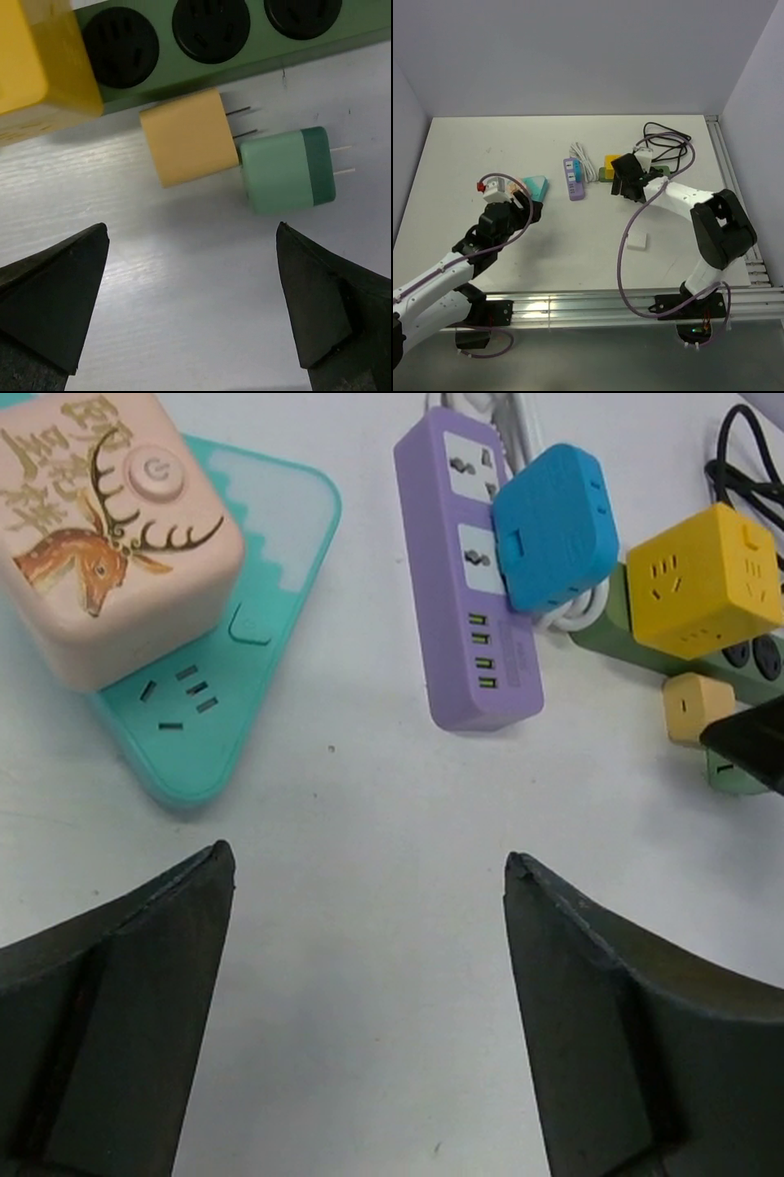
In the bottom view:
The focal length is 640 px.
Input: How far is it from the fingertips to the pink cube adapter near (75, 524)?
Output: 4 inches
